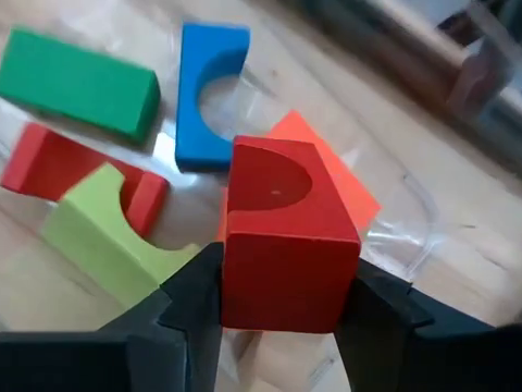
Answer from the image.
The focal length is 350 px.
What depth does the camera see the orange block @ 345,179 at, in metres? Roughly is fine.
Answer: It's roughly 0.16 metres from the lens.
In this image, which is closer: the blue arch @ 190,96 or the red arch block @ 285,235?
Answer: Going with the red arch block.
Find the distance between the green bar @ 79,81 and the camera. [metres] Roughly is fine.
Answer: The camera is 0.15 metres from the green bar @ 79,81.
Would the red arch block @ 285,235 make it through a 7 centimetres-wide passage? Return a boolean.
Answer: True
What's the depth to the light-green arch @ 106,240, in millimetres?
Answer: Maybe 138 millimetres.
